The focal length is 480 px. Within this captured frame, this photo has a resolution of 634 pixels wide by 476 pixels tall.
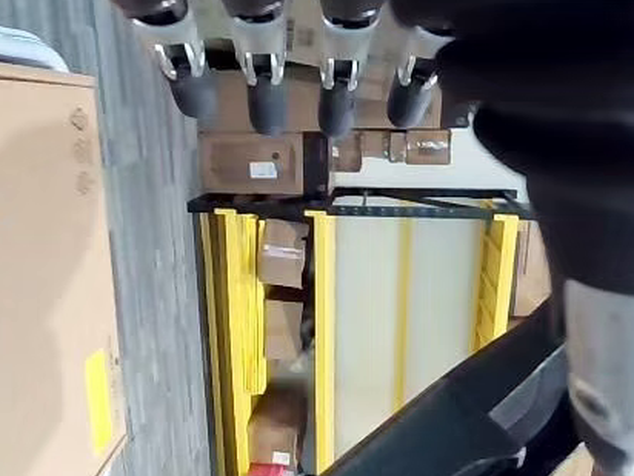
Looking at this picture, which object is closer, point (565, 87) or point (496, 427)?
point (565, 87)

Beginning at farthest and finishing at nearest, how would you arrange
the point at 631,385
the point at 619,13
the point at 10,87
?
the point at 10,87, the point at 631,385, the point at 619,13

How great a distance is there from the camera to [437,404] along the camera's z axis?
15.0cm

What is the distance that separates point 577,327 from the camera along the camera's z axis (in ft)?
0.31

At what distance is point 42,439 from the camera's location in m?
0.39

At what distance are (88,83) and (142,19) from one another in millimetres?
352

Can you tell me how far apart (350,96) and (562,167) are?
0.12 m

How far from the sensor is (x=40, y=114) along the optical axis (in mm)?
355

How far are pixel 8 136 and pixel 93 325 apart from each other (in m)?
0.20

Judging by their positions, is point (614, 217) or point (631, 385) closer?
point (614, 217)

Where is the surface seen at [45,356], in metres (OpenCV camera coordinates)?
(-0.218, 0.095, 0.391)

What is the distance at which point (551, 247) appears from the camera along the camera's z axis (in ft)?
0.28

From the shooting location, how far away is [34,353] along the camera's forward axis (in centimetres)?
37.7

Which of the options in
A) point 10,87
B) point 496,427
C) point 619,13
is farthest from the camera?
point 10,87

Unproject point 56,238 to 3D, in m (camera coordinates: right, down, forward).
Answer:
(-0.208, 0.000, 0.386)

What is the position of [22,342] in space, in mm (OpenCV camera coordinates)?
(-219, 78, 362)

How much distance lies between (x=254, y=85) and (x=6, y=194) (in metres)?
0.24

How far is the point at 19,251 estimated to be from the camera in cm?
34.7

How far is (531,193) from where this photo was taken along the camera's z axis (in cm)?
7.7

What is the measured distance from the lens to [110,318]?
484 millimetres

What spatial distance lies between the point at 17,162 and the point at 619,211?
37.0 cm

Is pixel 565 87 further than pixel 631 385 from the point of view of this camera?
No

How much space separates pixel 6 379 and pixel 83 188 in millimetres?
162
